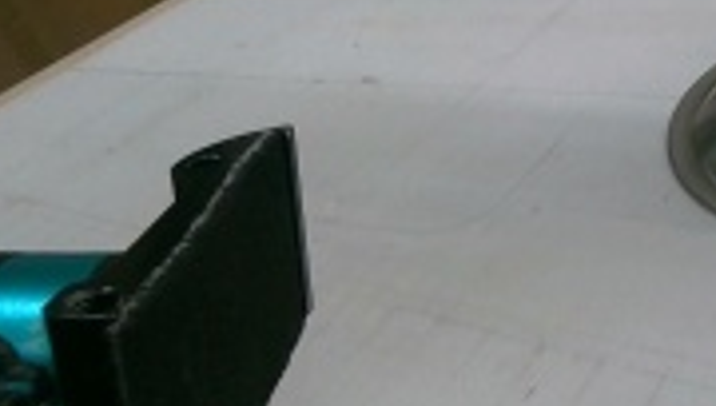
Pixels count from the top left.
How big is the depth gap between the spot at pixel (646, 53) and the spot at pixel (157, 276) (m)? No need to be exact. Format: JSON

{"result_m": 0.28}

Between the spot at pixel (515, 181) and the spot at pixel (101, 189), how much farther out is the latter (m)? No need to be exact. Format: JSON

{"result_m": 0.15}

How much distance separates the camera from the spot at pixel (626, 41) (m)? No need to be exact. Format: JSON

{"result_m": 0.37}

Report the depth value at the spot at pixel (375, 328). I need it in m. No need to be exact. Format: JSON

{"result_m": 0.28}

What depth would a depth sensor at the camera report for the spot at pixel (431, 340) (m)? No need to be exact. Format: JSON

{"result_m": 0.27}

